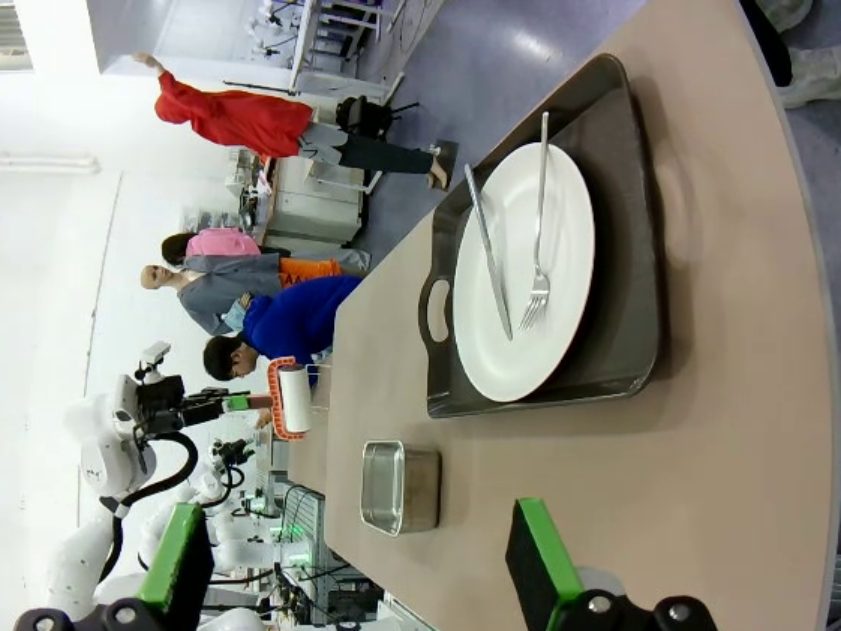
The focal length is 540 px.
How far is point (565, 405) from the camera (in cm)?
45.7
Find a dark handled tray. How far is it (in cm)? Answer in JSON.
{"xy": [610, 358], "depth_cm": 39.8}
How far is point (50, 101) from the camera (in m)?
3.810
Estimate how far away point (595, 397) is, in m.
0.380
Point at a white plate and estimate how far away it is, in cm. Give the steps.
Pixel: (507, 370)
Edge pixels: (502, 400), (538, 187)
Size in pixels = sqrt((538 - 502)^2 + (400 - 187)^2) = 216 px
Actual size ≈ 21.1 cm
Depth = focal length * actual size / size in pixels = 540 * 21.1 / 216 = 52.8 cm
